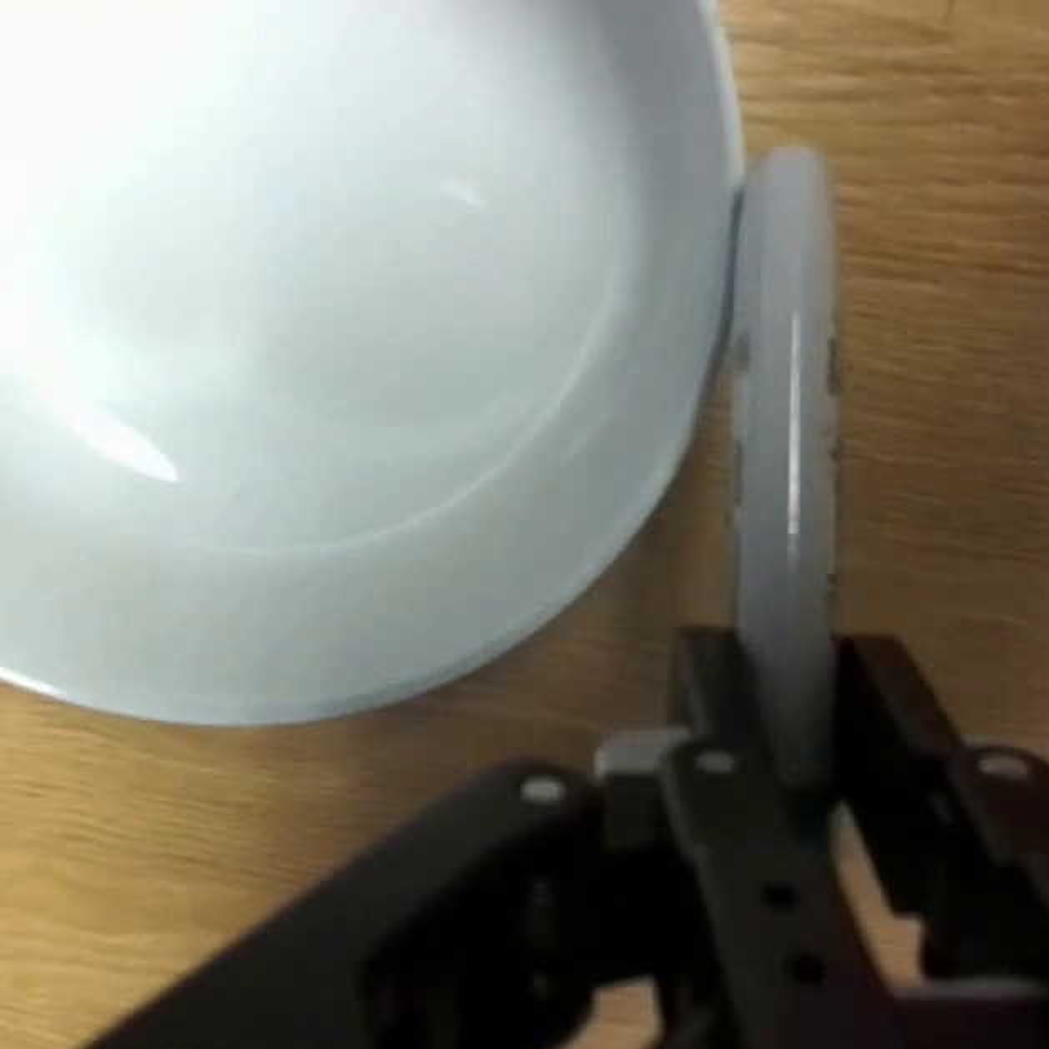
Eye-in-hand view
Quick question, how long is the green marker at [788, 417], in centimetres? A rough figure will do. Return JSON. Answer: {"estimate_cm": 9}
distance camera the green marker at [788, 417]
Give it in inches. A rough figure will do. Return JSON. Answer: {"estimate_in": 6}
